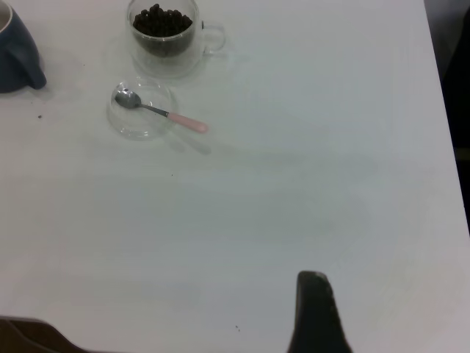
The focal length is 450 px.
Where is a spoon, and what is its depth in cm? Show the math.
Position in the image: (126, 98)
Edges: (117, 94), (203, 133)
Size in the image = sqrt((203 - 117)^2 + (133 - 94)^2) = 94 px
Actual size: about 12.4 cm
Depth = focal length * actual size / size in the image = 450 * 12.4 / 94 = 59.4 cm
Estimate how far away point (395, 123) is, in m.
0.568
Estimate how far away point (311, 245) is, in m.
0.487
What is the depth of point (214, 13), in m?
0.647
